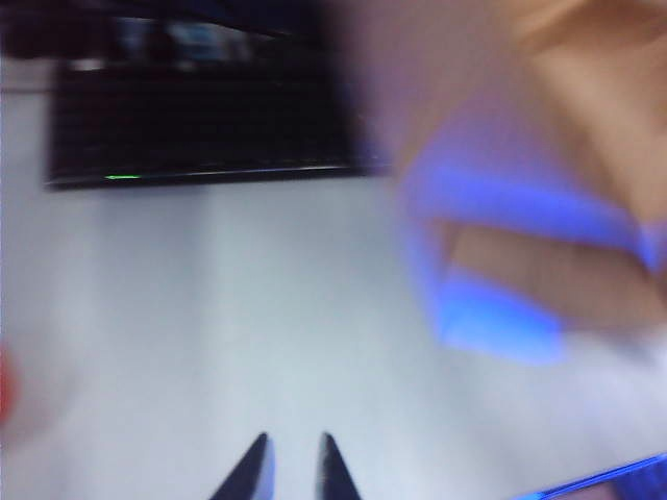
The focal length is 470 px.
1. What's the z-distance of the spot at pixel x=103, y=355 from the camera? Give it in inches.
Maybe 13.3 inches.
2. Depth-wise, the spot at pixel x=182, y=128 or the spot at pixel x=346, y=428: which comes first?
the spot at pixel x=346, y=428
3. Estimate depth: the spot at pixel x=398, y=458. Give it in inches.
13.3 inches from the camera.
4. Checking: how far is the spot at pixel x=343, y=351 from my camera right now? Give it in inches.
It's about 14.8 inches away.
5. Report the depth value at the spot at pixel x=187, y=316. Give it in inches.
Roughly 14.5 inches.
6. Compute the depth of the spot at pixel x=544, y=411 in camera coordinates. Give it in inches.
15.1 inches or so.
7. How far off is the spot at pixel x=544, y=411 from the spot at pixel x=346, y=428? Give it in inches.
That's roughly 6.5 inches.
